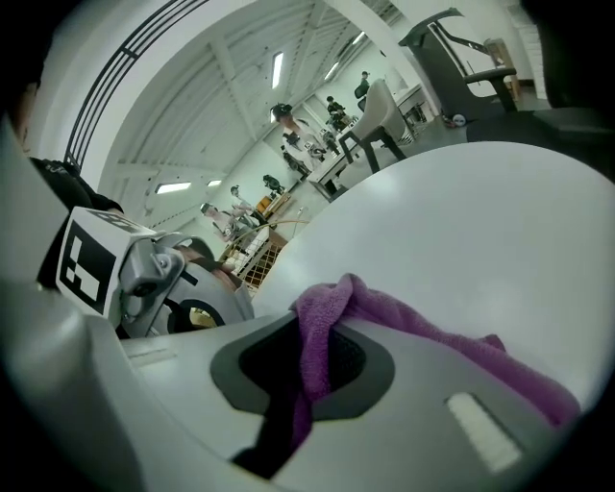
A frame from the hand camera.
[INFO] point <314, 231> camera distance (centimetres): 25.7
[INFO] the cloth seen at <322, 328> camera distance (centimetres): 7.9
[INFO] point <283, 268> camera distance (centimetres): 26.4
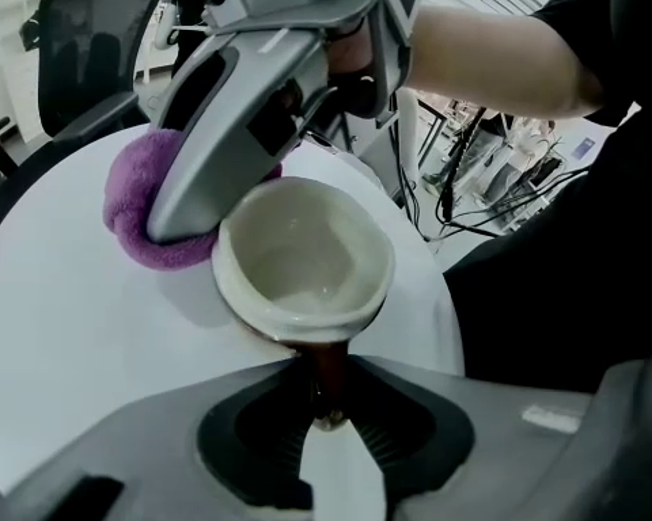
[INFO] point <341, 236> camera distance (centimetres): 12.7
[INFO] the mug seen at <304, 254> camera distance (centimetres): 13.0
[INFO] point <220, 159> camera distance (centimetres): 6.9
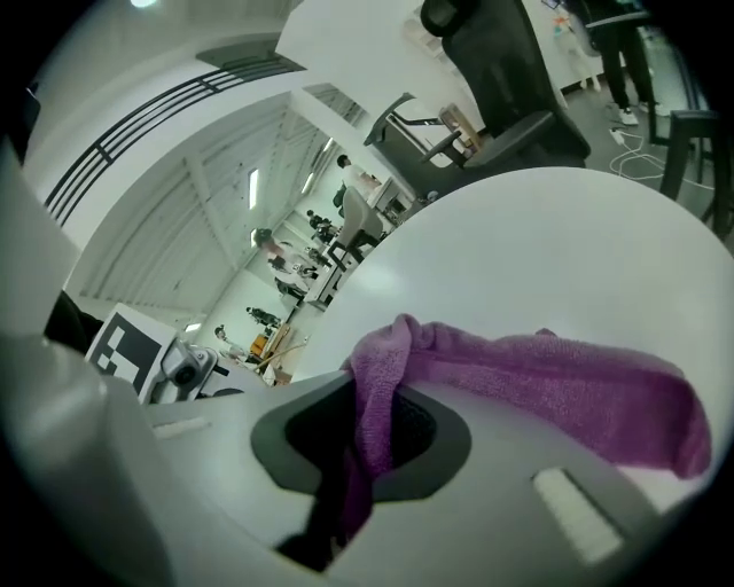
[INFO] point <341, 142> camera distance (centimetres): 191.1
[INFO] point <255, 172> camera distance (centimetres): 224.4
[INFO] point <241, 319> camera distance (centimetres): 406.7
